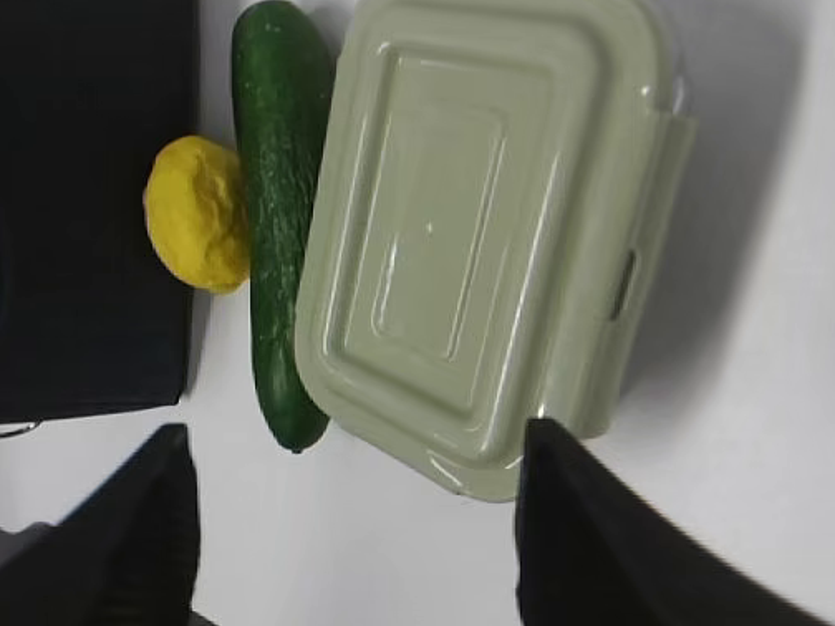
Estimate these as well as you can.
Before approaching the pale sage-green lid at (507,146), how far must I move horizontally and vertically to be lined up? right 4.2 cm and up 2.5 cm
Left or right of the gripper: the cucumber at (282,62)? left
How far does the lemon sit to either side of the jaws? left 5.8 cm
How much more forward travel do the fingers need to be level with the pale sage-green lid? 10.2 cm
Quick one: in the hand's frame, is the cucumber up or down from the tool line, and how far? up 3.2 cm
how much further does the gripper need to advance to be level with the lemon 21.7 cm
